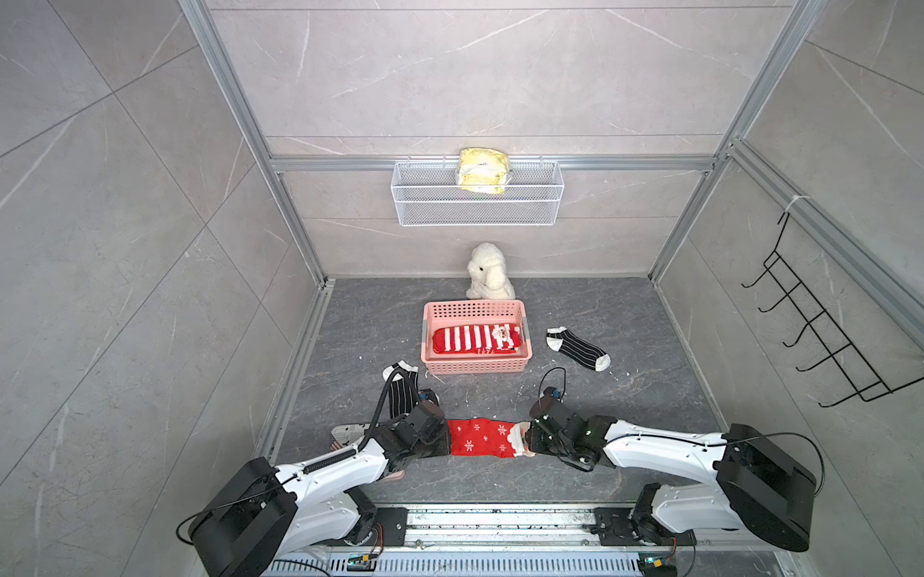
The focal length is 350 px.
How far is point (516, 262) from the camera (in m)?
1.235
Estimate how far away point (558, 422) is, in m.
0.664
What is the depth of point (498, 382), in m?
0.975
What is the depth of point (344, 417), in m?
0.914
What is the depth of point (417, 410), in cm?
67.7
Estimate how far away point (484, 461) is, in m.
0.845
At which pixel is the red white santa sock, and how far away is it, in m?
(476, 339), 1.022 m
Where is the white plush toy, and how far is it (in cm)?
(486, 268), 99.5 cm
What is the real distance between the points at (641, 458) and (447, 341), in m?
0.597
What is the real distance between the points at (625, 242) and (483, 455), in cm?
81.7
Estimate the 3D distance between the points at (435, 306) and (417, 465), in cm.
43.9
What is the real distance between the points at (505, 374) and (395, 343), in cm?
34.7
